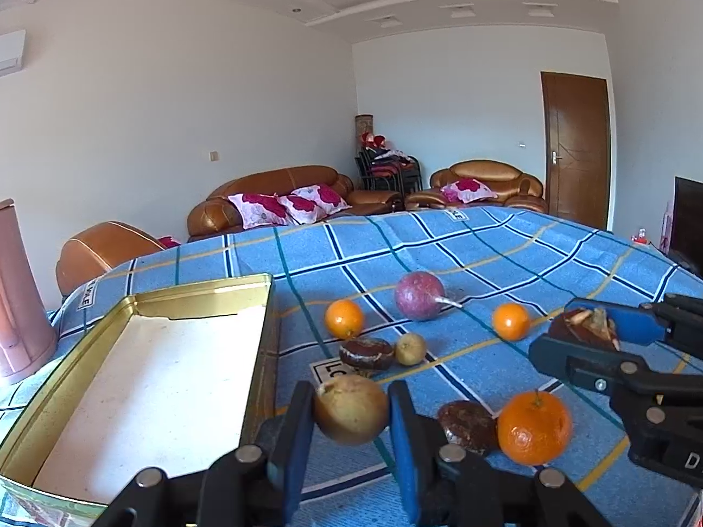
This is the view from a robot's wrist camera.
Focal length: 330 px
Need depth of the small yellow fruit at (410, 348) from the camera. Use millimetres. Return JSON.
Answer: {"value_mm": 258}
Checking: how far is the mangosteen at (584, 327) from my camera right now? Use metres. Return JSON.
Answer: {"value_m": 0.120}
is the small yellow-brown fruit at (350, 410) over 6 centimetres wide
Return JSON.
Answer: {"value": false}
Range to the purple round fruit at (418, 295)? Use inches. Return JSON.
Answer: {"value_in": 12.3}
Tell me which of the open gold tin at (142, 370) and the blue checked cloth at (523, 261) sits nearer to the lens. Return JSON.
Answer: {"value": "open gold tin"}
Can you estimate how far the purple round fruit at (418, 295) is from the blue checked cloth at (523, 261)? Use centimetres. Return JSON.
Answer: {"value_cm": 23.3}
